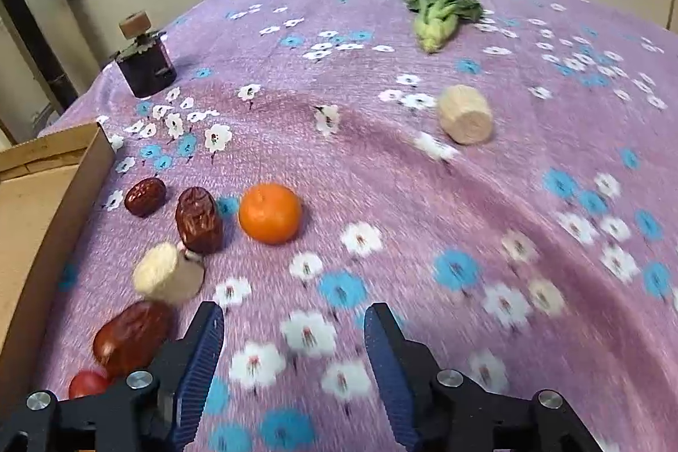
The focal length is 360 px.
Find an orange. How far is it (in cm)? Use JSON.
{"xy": [271, 209], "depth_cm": 18.4}
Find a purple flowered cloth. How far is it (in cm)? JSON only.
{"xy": [571, 254], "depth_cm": 12.4}
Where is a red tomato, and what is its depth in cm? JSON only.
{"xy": [86, 383], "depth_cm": 13.5}
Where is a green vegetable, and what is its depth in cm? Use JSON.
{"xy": [442, 10], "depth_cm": 30.2}
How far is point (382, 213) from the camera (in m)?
0.189
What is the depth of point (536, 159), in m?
0.189
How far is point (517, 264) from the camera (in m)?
0.152
